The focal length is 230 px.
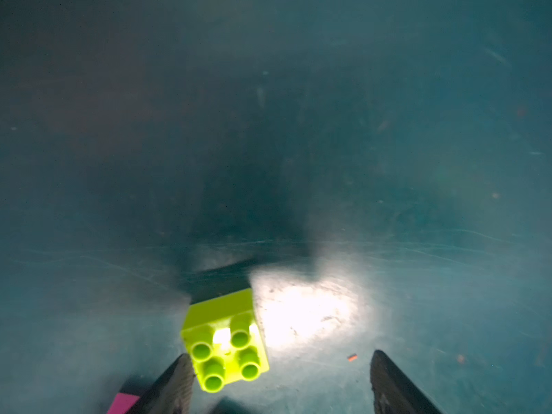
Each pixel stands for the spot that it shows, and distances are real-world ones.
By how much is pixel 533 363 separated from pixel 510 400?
0.03 meters

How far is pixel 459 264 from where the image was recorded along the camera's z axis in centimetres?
12.6

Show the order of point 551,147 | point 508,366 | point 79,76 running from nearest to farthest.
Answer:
point 79,76, point 551,147, point 508,366

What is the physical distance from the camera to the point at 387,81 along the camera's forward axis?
0.327 ft

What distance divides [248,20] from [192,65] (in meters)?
0.03

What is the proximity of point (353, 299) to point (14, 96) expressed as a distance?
16.4 centimetres

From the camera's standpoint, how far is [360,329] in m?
0.13

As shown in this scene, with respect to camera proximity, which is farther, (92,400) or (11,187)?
(92,400)

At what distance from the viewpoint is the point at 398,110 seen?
0.338 feet

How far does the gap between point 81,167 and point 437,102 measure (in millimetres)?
153

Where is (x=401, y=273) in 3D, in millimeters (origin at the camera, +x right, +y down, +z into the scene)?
(69, 34, 123)

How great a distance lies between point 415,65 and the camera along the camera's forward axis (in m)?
0.10

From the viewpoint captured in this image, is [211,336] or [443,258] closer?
[211,336]

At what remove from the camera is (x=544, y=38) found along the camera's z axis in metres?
0.10

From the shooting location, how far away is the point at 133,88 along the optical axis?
9.0cm

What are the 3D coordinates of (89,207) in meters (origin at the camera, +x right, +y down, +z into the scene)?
(-0.077, 0.000, 0.098)

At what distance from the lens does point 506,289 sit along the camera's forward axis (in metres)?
0.13

